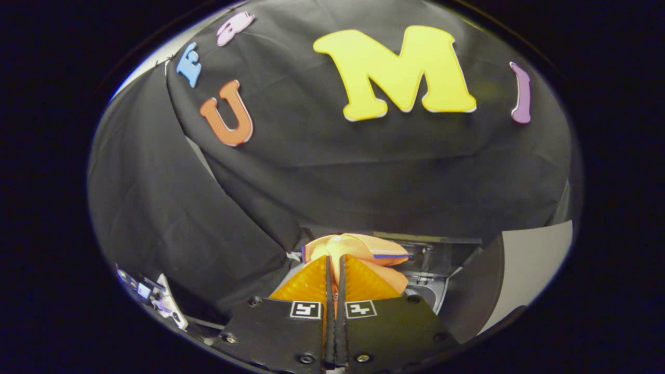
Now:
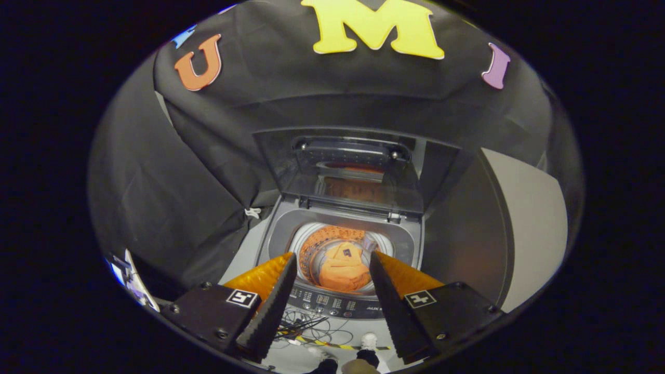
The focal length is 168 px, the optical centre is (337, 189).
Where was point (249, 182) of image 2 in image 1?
[292, 231]
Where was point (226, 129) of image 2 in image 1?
[267, 186]
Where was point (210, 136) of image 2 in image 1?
[251, 190]
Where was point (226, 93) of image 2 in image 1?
[264, 152]
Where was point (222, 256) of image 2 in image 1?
[261, 291]
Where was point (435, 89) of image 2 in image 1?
[467, 144]
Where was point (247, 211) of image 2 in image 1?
[289, 254]
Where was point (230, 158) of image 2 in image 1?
[273, 210]
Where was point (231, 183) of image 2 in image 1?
[275, 230]
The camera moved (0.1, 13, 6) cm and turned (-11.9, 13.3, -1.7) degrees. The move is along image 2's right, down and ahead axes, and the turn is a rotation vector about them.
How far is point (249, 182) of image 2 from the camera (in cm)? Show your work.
In image 1: (292, 231)
Lens distortion: too large to triangulate
Estimated depth ≈ 89.3 cm
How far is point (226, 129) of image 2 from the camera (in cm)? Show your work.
In image 1: (267, 186)
Lens distortion: too large to triangulate
Estimated depth ≈ 57.6 cm
